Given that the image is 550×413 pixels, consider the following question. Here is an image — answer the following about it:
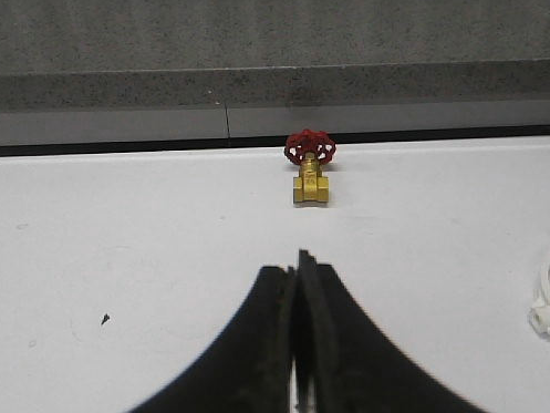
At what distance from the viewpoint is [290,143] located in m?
0.546

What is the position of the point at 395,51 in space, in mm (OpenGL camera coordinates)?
(123, 158, -545)

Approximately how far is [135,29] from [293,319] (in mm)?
576

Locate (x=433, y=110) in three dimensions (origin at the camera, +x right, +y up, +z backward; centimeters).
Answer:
(17.2, 10.5, -58.1)

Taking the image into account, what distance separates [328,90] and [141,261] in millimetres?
248

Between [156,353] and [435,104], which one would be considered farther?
[435,104]

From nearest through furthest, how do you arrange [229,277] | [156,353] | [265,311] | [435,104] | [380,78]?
[265,311]
[156,353]
[229,277]
[380,78]
[435,104]

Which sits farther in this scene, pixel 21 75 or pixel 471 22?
pixel 471 22

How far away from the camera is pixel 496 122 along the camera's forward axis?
589 millimetres

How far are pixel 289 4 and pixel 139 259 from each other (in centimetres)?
37.6

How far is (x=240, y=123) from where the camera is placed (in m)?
0.596

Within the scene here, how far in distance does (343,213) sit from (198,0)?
1.169 feet

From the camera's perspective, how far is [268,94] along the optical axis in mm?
552

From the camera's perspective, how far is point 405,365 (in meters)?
0.079

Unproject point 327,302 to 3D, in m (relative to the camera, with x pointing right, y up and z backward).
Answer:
(0.010, -0.018, -0.103)

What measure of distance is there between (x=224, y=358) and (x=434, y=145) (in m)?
0.542

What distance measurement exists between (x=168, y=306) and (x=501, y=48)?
40.4 centimetres

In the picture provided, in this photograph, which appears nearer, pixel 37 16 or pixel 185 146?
pixel 185 146

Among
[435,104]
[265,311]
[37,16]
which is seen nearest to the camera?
[265,311]

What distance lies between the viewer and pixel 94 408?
37.1 centimetres

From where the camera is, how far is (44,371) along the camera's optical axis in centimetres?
39.5

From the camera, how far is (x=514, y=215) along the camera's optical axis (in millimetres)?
492

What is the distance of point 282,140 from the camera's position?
607 millimetres
